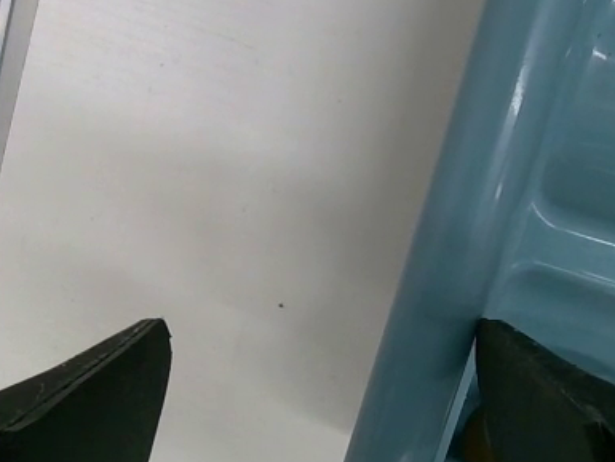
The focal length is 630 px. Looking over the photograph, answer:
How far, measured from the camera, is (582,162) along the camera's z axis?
0.206m

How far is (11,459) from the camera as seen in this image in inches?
3.19

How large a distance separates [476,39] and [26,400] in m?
0.121

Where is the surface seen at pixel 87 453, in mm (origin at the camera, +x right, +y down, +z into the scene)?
(-36, 37, 103)

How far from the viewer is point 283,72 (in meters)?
0.239

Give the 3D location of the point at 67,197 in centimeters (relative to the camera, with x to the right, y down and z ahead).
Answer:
(-9.9, -1.4, 26.5)

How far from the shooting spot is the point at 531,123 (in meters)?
0.146

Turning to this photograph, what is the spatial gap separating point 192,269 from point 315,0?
4.47 inches

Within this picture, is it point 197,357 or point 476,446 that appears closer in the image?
point 476,446

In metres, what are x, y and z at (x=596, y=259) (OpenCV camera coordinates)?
(0.098, 0.010, 0.206)

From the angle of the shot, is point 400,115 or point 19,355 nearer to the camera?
point 400,115

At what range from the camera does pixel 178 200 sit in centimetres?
25.4

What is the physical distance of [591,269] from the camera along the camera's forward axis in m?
0.206

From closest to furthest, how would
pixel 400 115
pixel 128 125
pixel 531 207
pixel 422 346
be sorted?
1. pixel 422 346
2. pixel 531 207
3. pixel 400 115
4. pixel 128 125

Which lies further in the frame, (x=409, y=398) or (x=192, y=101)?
(x=192, y=101)

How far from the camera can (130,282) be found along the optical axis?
10.30 inches

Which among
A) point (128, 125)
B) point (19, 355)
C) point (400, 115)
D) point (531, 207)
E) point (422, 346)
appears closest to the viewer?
point (422, 346)

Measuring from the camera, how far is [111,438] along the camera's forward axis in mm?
114

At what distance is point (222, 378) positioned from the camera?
0.256m

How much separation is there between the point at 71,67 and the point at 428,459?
206 mm

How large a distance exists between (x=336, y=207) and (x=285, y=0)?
79 millimetres

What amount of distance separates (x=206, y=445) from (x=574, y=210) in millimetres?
173
